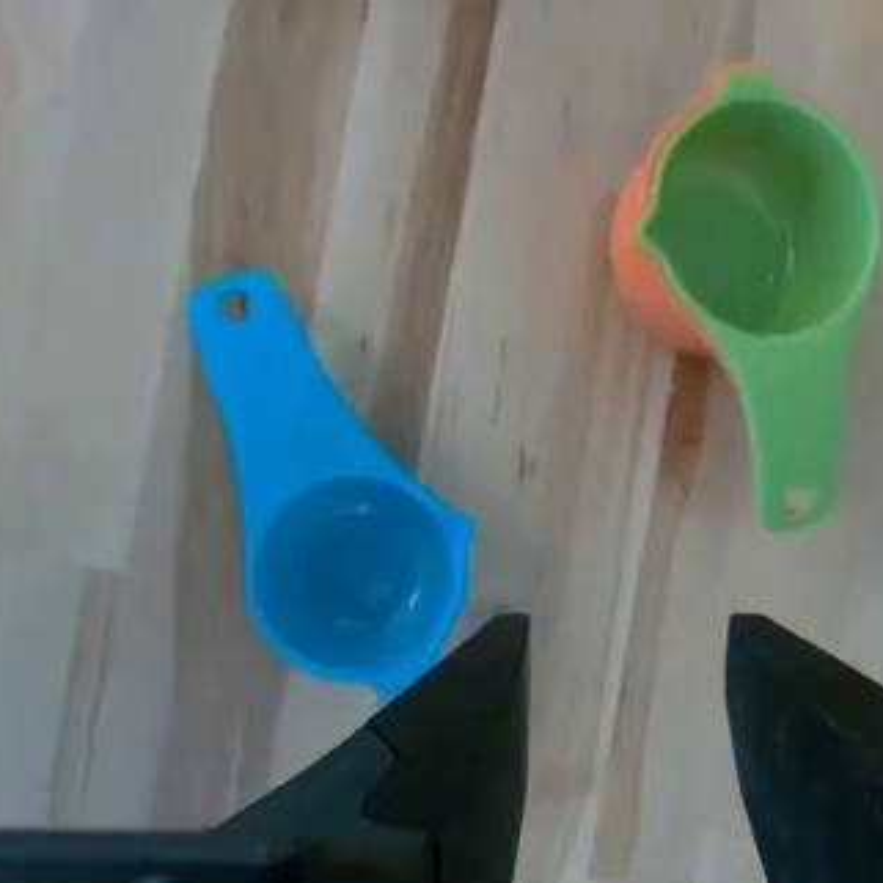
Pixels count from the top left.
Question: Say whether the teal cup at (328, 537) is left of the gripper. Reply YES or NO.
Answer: YES

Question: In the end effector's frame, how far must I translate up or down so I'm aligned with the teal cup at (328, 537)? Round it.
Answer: 2 in down

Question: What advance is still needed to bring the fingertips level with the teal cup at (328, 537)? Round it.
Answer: 7 in

